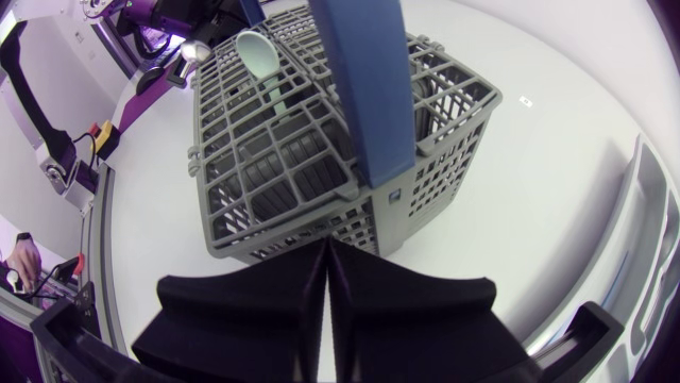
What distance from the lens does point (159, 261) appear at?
22.5 cm

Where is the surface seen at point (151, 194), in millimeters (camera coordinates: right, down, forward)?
(-268, 22, 290)

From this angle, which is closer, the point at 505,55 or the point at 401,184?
the point at 401,184

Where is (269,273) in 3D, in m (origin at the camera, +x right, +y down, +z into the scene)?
(-0.016, 0.025, 0.059)

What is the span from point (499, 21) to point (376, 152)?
0.559 meters

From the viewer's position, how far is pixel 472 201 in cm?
18.5

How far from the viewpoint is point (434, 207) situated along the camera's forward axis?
160 millimetres

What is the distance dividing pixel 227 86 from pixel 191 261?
0.182 m

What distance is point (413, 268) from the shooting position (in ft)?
0.556

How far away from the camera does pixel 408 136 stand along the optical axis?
0.078m

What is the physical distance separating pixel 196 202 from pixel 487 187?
12.28 inches

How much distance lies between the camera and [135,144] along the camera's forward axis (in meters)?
0.395

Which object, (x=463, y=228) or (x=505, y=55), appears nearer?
(x=463, y=228)

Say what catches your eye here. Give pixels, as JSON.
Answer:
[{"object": "basket", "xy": [309, 171]}]

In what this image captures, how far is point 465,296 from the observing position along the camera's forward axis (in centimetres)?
3.7

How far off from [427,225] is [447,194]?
3.9 cm

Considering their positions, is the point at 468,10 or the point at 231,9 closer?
the point at 231,9

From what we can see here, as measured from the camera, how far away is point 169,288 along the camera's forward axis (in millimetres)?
36
